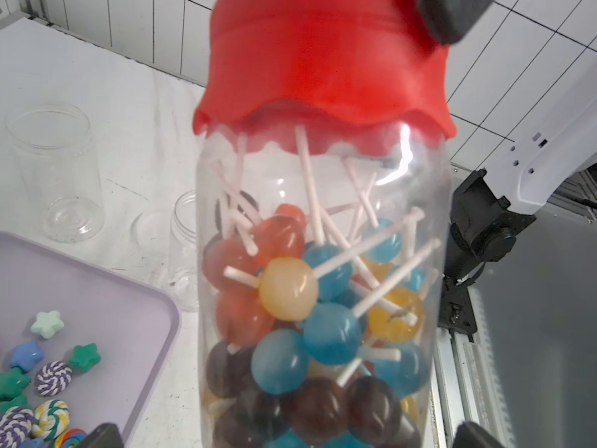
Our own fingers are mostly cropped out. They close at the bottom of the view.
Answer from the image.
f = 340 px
- Find the left/right offset of the lavender tray at (x=95, y=278) relative to the tips of the gripper. Roughly is fine. Spell it out.
- One hundred eighty-eight millimetres to the left.
- How far does the hand have to reach forward to get level with the lavender tray at (x=95, y=278)? Roughly is fine. Spell it out.
- Two hundred thirty millimetres.
- The red lid at (x=320, y=44): does the gripper go up or down in its camera picture to point straight at it?
- Up.
- how far in front of the tool tip is the red lid at (x=320, y=44), along the approach
Roughly is fine. Spell it out.
- Thirteen millimetres.
- Side offset from my fingertips to the red lid at (x=320, y=44)? Roughly is fine. Spell it out.
- Seven millimetres to the right.
